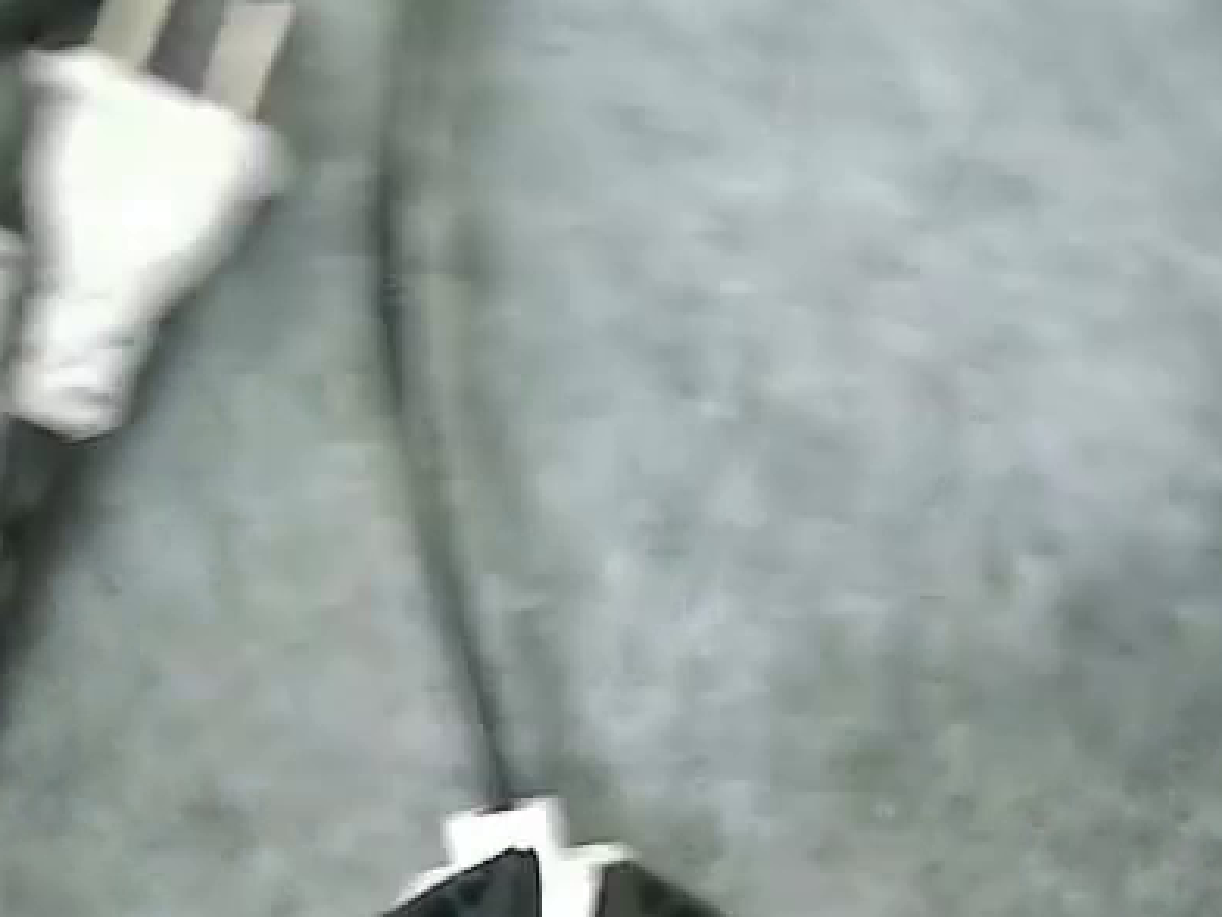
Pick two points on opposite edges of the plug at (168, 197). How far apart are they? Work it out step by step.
Physical size ≈ 2.9 cm
Edges: (25, 189), (258, 202)
Size in the image = √((258 - 25)² + (202 - 189)²) = 233 px
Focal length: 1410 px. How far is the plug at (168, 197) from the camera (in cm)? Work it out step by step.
Distance from the camera = focal length × physical size / size in the image = 1410 × 2.9 / 233 = 17.5 cm
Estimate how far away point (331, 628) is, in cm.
17.7
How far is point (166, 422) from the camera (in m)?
0.176
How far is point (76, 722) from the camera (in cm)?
17.6
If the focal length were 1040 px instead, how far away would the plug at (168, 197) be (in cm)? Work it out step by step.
Distance from the camera = focal length × physical size / size in the image = 1040 × 2.9 / 233 = 12.9 cm
